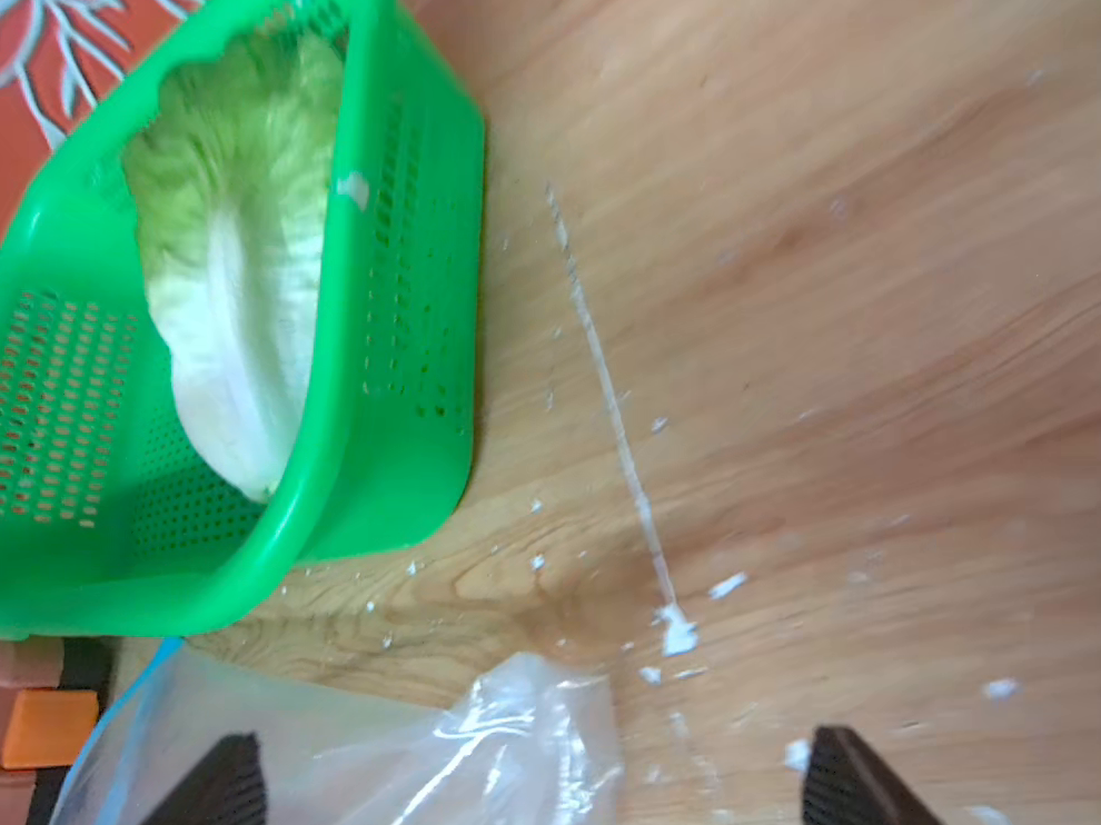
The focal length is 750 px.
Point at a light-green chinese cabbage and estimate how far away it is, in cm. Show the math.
Location: (232, 157)
Edges: (197, 451), (241, 38)
Size in the image = sqrt((241 - 197)^2 + (451 - 38)^2) = 415 px
Real size ≈ 16.7 cm
Depth = focal length * real size / size in the image = 750 * 16.7 / 415 = 30.2 cm
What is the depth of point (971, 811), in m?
0.166
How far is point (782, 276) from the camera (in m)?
0.235
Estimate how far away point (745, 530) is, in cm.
21.9
